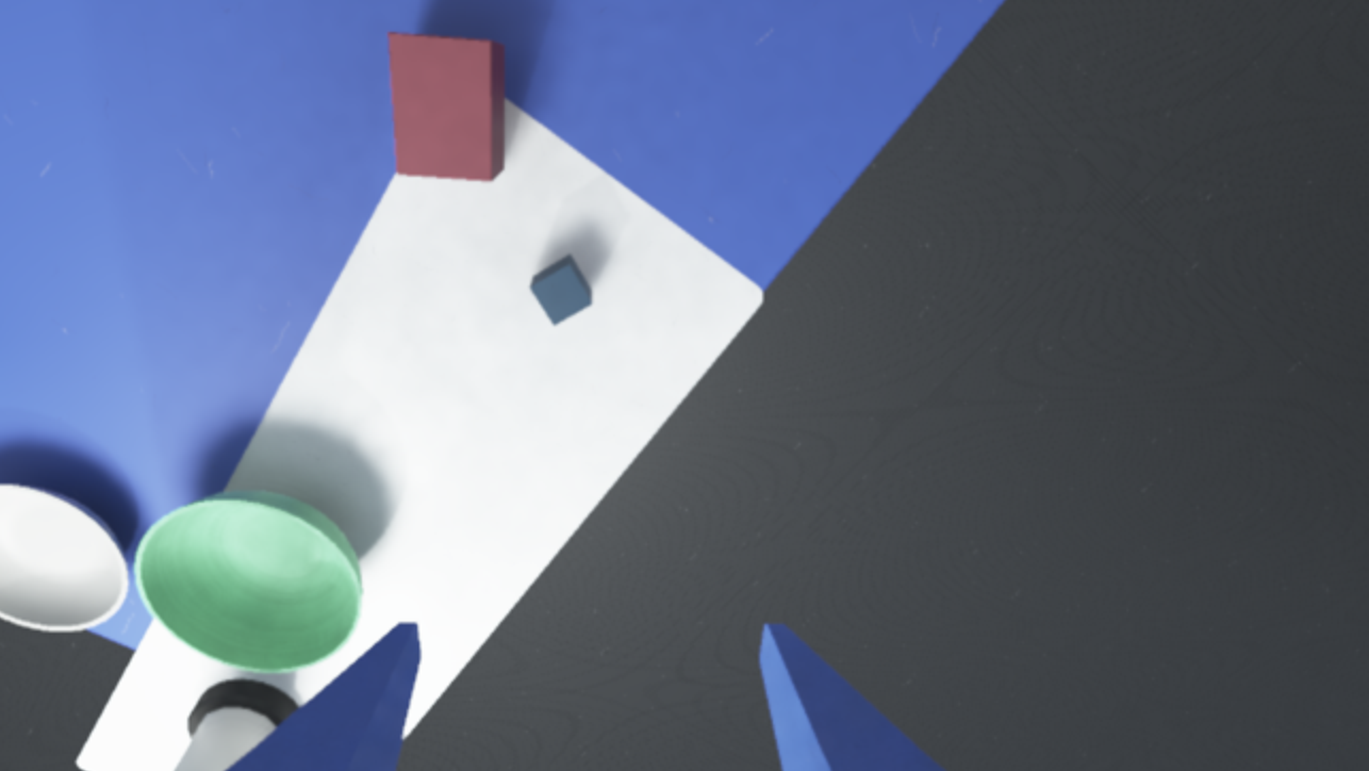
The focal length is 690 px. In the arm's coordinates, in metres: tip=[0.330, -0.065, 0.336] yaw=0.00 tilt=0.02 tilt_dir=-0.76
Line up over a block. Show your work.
Block: at (563, 290)
Spot straight below the gripper: (591, 254)
Error right in the image ≈ -0.017 m
Error up in the image ≈ -0.015 m
Image right, in the arm's axes = (cos(yaw), sin(yaw)) = (cos(0.00), sin(0.00)) = (1.000, 0.000)
Image up, in the arm's axes = (-sin(yaw), cos(yaw)) = (0.000, 1.000)
Move = error right × image right + error up × image up = -0.017 × (1.000, 0.000) + (-0.015) × (0.000, 1.000) = (-0.017, -0.015) m
Target = tip + move = (0.330, -0.065) + (-0.017, -0.015) = (0.313, -0.080) m
Distance to move = √((-0.017)² + (-0.015)²) = 0.023 m
Already lined up (within 0.02 m)? 0.023 ≥ 0.02, so no
